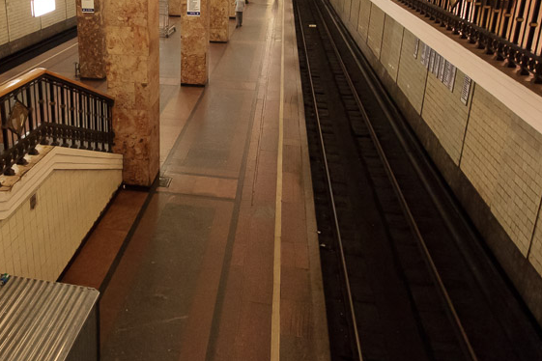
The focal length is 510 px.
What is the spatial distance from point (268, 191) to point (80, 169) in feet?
11.3

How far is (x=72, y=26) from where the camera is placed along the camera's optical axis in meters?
22.1

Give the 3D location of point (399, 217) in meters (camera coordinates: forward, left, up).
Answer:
(9.53, -2.09, -0.56)

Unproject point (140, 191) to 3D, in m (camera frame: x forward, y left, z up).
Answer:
(8.71, 2.28, -0.19)

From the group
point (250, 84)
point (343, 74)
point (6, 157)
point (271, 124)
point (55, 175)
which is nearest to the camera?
point (6, 157)

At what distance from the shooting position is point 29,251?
552 centimetres

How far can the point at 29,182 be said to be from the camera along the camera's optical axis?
5.15m

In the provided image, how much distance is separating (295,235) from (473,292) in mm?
2447

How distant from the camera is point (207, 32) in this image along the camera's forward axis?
13.6 metres

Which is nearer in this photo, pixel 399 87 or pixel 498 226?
pixel 498 226

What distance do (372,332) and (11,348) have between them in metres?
4.37

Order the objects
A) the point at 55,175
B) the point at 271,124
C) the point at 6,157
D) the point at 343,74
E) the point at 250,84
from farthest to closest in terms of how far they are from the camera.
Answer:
the point at 343,74
the point at 250,84
the point at 271,124
the point at 55,175
the point at 6,157

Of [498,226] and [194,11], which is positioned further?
[194,11]

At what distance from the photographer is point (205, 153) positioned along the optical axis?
10.3 m

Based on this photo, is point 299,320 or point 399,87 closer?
point 299,320

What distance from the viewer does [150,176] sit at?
8.76m

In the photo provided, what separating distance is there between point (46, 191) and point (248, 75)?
10.4 m

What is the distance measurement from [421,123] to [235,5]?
49.2 feet

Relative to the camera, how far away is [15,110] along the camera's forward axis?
4.64 meters

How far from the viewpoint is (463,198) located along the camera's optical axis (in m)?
10.1

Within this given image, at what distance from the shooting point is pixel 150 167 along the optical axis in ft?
28.5

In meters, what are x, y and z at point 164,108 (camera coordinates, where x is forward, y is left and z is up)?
(12.21, 2.64, 1.77)

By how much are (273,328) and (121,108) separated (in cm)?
416
